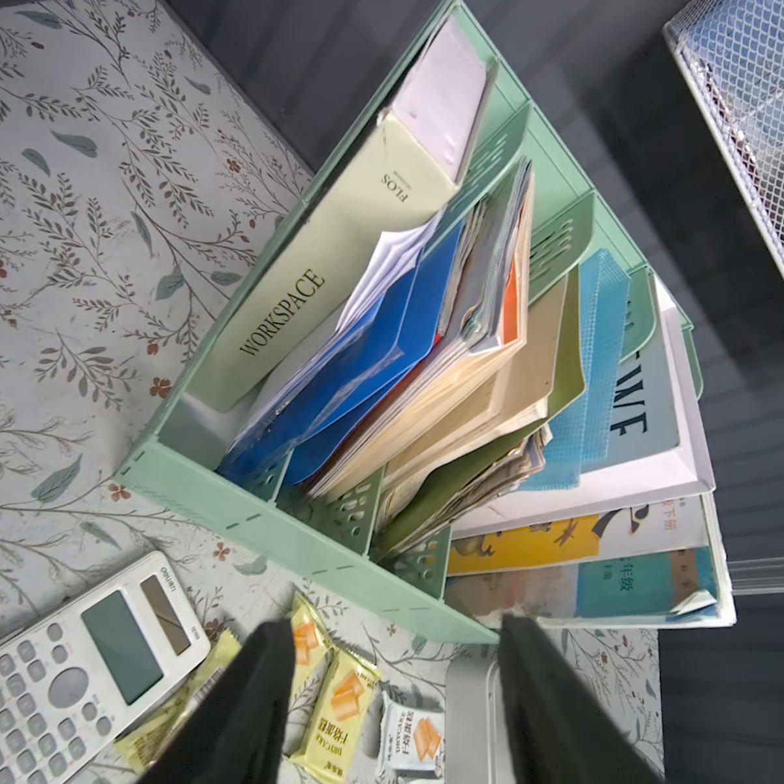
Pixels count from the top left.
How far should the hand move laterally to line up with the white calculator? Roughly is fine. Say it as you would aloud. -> left nineteen centimetres
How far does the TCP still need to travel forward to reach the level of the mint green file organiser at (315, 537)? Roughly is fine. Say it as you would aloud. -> sixteen centimetres
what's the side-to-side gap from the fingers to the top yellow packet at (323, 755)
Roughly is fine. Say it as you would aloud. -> left five centimetres
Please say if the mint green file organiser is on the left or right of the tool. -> left
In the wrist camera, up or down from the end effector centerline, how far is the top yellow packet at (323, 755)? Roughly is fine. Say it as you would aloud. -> down twenty-eight centimetres
